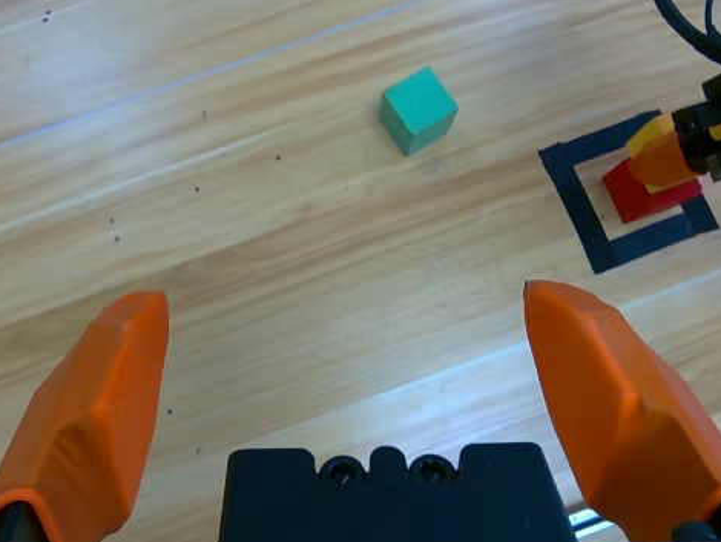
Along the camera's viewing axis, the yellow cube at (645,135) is 0.390 meters out.
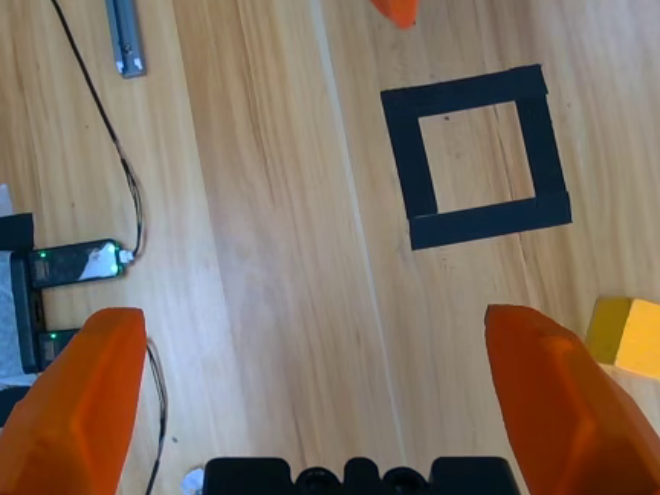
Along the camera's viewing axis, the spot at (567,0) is 0.400 meters out.
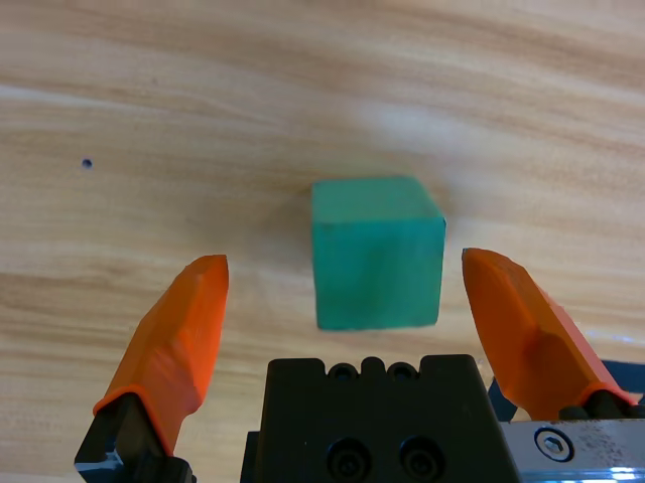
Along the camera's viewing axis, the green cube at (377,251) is 0.119 meters out.
